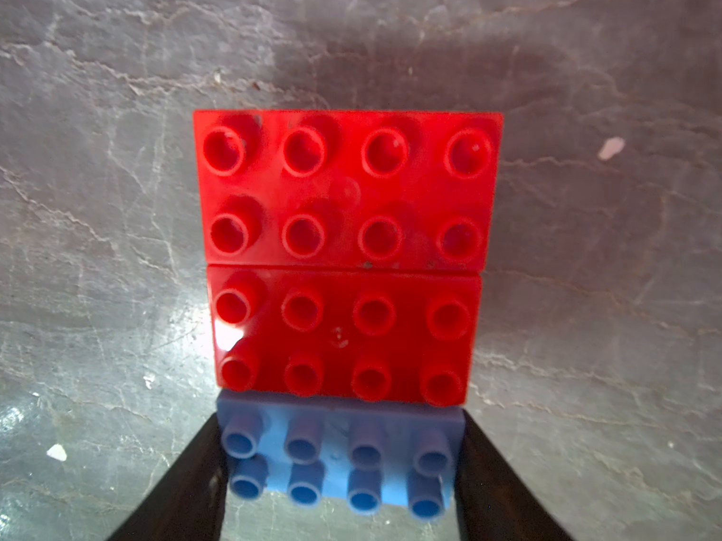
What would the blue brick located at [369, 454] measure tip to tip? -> 6.0 cm
